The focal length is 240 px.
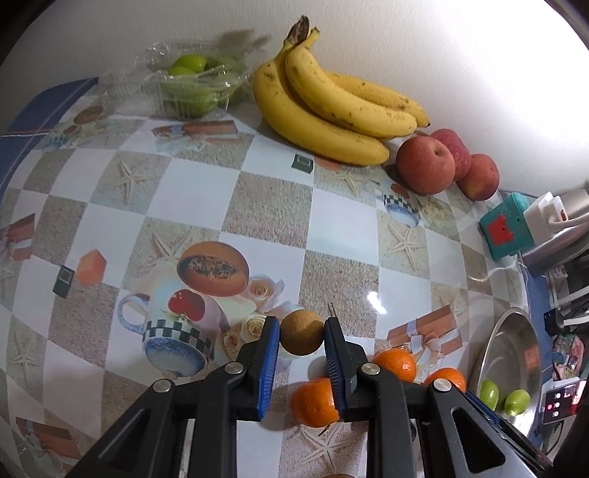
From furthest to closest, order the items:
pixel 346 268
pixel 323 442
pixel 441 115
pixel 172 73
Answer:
1. pixel 441 115
2. pixel 172 73
3. pixel 346 268
4. pixel 323 442

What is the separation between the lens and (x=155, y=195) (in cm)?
17.4

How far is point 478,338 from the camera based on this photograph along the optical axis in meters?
0.198

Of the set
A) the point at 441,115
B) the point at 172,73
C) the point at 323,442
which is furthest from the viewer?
the point at 441,115

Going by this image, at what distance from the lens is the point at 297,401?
0.388 feet

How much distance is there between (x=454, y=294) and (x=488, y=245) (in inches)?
5.92

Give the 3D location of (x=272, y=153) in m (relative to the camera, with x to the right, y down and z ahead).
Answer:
(-0.022, -0.085, 0.225)

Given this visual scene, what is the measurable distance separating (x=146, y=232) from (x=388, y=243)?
21.0cm

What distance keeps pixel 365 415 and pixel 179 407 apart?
6.0 centimetres

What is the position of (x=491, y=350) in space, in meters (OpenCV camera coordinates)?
(0.247, 0.133, 0.196)

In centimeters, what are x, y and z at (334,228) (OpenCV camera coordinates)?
(3.4, -0.9, 20.2)

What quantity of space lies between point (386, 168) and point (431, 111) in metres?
0.153

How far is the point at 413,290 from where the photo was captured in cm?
19.9

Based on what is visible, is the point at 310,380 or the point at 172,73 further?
the point at 172,73

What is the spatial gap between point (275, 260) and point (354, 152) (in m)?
0.138

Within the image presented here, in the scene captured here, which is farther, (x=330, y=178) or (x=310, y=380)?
(x=330, y=178)

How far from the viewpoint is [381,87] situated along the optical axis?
0.757 ft

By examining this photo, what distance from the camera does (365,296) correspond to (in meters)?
0.184

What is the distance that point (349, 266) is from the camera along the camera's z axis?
0.190 metres

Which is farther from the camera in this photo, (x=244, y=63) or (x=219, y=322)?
(x=244, y=63)

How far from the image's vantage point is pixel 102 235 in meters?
0.148

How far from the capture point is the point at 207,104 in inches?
8.31

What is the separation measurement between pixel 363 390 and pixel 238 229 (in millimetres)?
145
